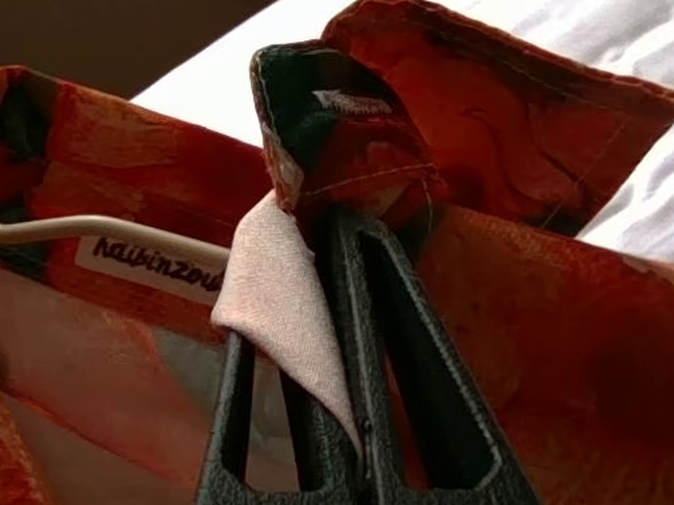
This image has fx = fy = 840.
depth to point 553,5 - 0.72 m
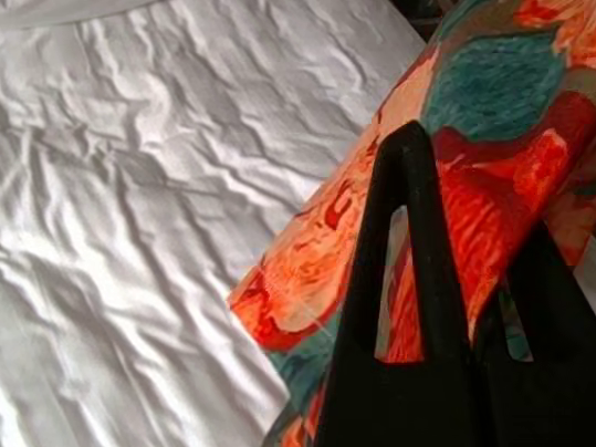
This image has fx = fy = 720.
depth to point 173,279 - 0.72 m
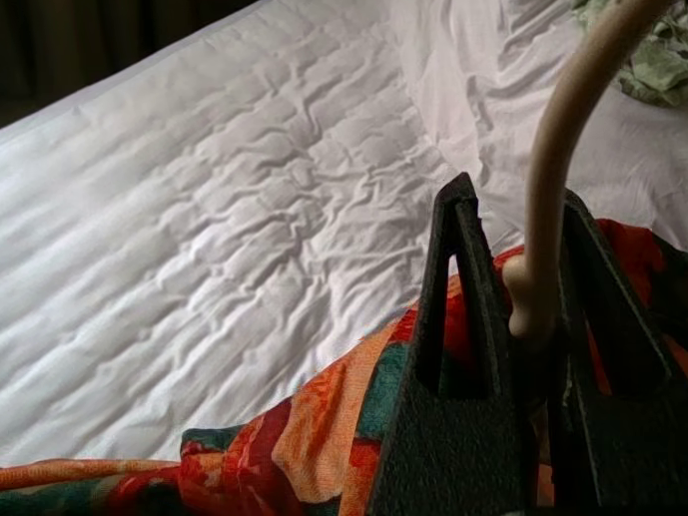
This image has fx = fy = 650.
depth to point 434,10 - 1.19 m
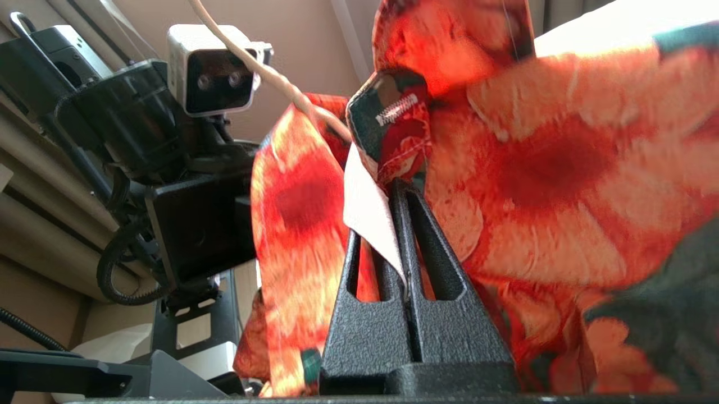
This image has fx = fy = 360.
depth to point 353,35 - 0.85 m
